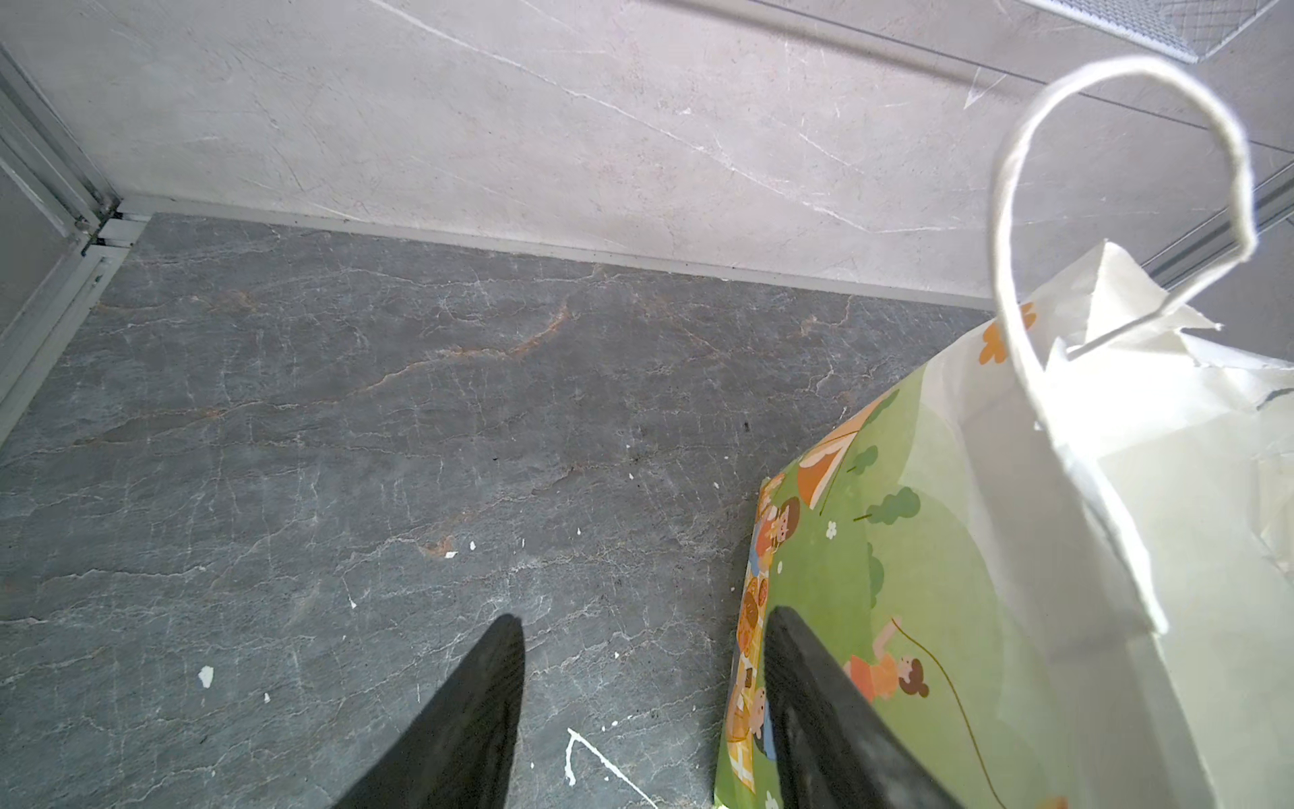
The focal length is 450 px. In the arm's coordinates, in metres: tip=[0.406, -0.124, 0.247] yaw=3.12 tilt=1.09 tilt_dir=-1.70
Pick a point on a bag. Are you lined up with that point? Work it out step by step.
Bag: pixel (1022, 543)
Going straight down, the gripper lands at: (561, 698)
Gap right in the image ≈ 0.122 m
Gap up in the image ≈ 0.029 m
Image right, in the arm's axes = (cos(yaw), sin(yaw)) = (cos(3.12), sin(3.12)) = (-1.000, 0.022)
Image up, in the arm's axes = (-sin(yaw), cos(yaw)) = (-0.022, -1.000)
Move = gap right · image right + gap up · image up = 0.122 · (-1.000, 0.022) + 0.029 · (-0.022, -1.000) = (-0.123, -0.026) m
Target = tip + move = (0.406, -0.124) + (-0.123, -0.026) = (0.283, -0.150) m
Length of the move = √((-0.123)² + (-0.026)²) = 0.126 m
Lined up (within 0.02 m)? 0.126 ≥ 0.02, so no
